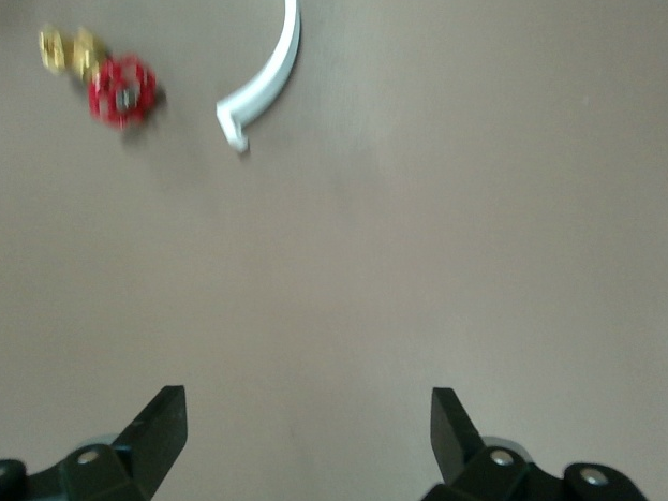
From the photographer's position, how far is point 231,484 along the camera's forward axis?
0.336 metres

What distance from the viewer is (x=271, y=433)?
33.1 centimetres

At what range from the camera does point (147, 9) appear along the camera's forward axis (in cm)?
31.6

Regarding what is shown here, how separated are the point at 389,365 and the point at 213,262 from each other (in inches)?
6.25

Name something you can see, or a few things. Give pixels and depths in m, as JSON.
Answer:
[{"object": "white curved clip", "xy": [269, 77], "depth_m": 0.291}]

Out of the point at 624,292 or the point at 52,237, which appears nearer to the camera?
the point at 624,292

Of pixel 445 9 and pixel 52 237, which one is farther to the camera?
pixel 52 237

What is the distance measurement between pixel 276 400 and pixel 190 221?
15.6cm

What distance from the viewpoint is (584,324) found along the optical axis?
31.3cm

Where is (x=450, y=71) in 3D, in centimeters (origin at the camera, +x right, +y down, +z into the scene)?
(8.7, -13.3, 30.7)

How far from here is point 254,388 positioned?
0.329 m

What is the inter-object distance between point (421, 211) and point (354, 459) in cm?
20.3

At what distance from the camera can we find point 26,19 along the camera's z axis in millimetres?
321

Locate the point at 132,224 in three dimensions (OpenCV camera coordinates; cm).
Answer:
(-15.9, -2.0, 32.6)

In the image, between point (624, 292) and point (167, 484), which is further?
point (167, 484)

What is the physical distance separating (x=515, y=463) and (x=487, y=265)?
0.228 meters

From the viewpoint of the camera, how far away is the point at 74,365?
336 mm

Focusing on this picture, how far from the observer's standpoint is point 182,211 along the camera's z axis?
323 millimetres
